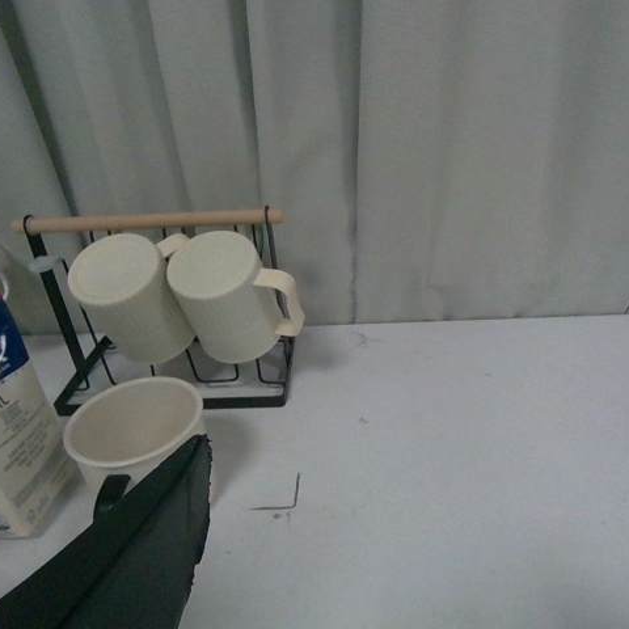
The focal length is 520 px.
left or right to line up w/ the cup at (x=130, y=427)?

left

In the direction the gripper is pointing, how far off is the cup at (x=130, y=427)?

24 centimetres

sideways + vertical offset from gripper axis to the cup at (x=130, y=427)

left: 19 centimetres and down: 21 centimetres

